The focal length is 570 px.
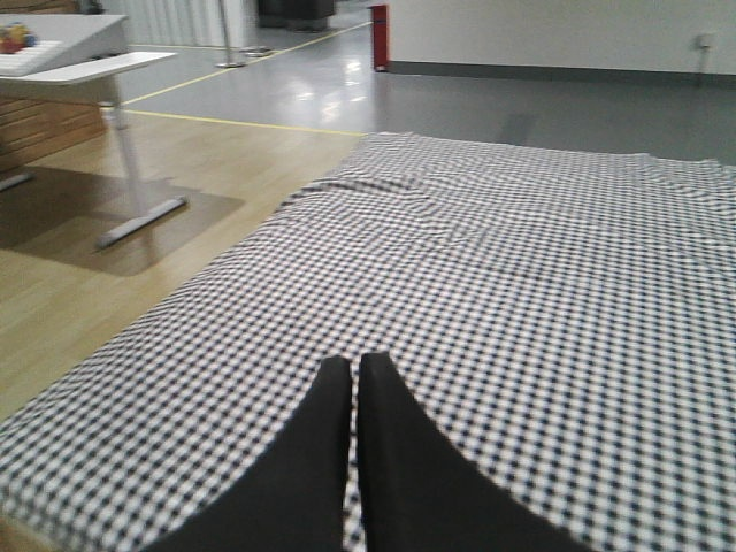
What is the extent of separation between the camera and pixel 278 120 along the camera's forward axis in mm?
3794

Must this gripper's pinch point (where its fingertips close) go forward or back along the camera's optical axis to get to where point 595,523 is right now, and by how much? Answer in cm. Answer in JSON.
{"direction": "forward", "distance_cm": 47.2}

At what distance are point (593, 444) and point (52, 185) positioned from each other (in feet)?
9.894

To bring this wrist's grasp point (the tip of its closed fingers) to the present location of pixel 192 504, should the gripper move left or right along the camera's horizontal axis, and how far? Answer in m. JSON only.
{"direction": "left", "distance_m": 0.181}

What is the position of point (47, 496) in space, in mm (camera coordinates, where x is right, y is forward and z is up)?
(-354, 659, -280)

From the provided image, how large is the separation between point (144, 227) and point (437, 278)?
1.802 metres

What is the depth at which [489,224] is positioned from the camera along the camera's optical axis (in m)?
1.188

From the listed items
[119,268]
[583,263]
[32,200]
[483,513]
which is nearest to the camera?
[483,513]

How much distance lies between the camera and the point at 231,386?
786 mm

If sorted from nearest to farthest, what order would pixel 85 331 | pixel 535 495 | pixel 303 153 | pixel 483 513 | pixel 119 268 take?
1. pixel 483 513
2. pixel 535 495
3. pixel 85 331
4. pixel 119 268
5. pixel 303 153

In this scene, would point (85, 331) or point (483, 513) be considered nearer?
point (483, 513)

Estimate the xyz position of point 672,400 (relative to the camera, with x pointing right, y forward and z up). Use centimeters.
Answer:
(39.6, 72.2, -18.6)

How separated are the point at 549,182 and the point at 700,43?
328.4 cm

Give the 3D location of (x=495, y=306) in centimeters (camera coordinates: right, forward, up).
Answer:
(22.6, 92.8, -8.8)

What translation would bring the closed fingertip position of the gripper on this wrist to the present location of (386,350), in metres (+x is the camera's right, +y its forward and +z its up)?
(0.045, 0.716, -0.114)

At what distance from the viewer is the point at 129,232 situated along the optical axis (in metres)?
2.401

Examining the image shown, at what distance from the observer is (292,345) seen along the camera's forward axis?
2.825 ft

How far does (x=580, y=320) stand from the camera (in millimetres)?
891

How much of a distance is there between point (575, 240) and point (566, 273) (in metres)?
0.132

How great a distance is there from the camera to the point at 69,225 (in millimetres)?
2518

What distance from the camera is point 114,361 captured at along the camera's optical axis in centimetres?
86.5

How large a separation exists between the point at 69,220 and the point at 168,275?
2.616 ft

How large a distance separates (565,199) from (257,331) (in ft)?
2.558

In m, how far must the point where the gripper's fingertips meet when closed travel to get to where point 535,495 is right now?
0.584

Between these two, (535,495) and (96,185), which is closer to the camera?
(535,495)

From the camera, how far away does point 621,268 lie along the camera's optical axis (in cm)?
102.3
